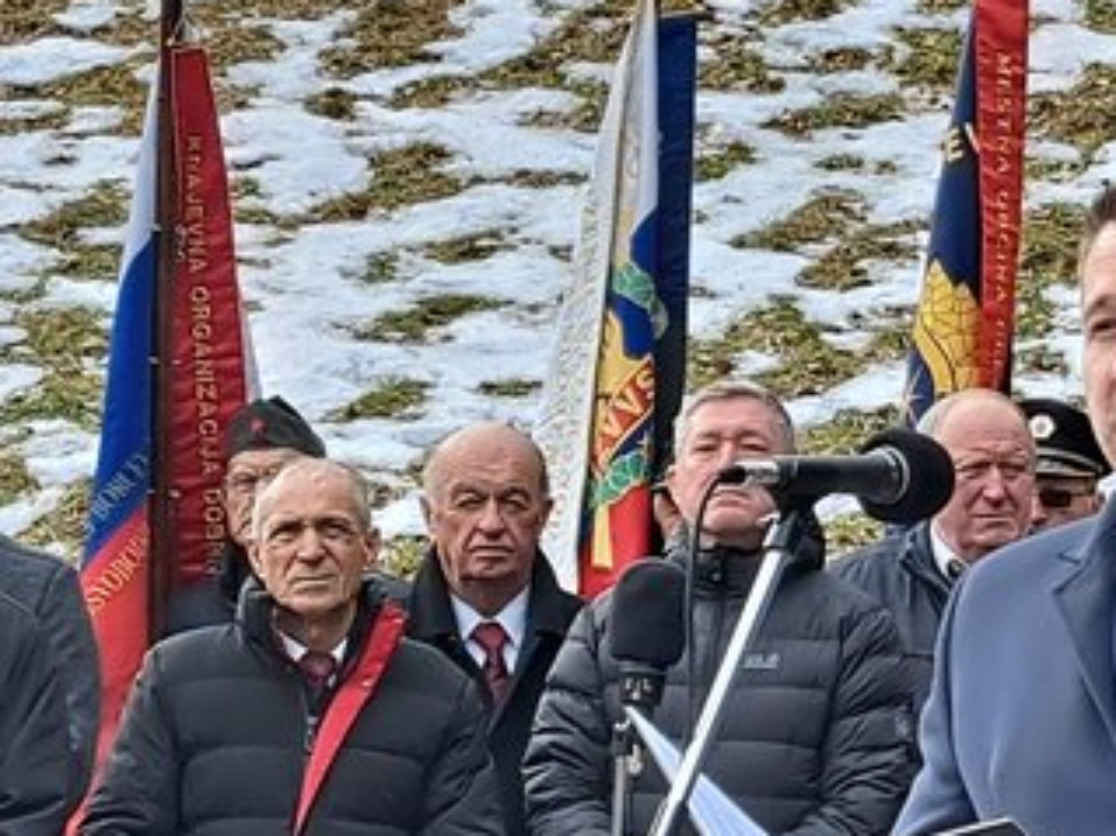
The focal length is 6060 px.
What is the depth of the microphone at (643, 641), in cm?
1015.4
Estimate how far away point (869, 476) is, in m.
7.47
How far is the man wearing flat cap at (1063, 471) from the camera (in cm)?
1418.6
